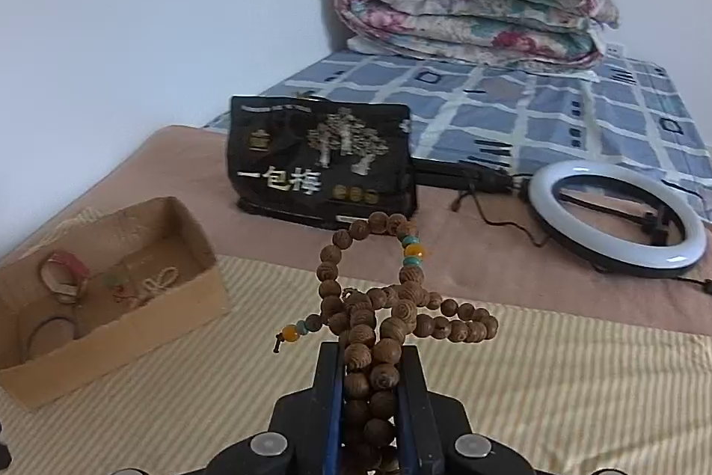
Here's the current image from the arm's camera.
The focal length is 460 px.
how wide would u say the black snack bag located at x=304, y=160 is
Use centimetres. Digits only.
14.9
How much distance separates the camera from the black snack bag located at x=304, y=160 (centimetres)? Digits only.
53.8
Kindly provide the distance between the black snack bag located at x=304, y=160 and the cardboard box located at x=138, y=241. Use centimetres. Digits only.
22.5
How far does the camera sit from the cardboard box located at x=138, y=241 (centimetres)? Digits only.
51.3
